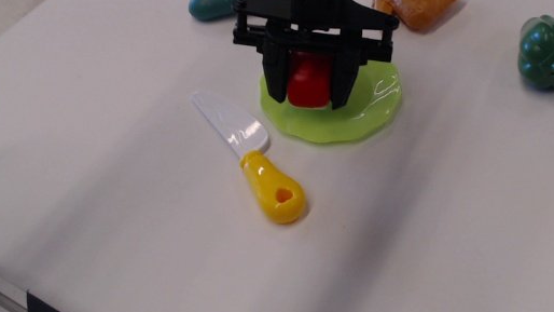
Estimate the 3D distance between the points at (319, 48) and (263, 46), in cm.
3.6
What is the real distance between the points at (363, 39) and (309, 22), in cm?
3.7
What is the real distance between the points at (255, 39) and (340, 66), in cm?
5.6
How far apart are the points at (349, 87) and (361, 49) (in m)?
0.031
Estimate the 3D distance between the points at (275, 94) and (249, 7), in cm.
6.3
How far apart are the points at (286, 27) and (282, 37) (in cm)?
1.1
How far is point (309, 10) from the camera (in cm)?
38.8
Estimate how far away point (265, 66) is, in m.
0.414
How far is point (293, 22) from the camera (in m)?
0.395
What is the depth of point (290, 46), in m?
0.415
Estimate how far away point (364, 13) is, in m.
0.406
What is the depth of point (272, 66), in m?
0.414
